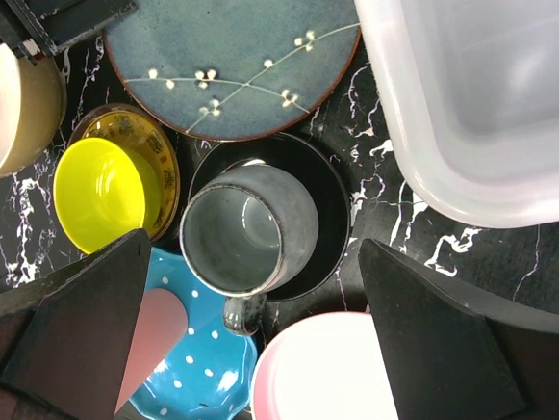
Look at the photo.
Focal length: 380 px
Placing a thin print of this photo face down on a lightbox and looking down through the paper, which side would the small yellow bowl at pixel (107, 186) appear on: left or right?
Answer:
right
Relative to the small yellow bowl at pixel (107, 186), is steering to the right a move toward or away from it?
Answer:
away from
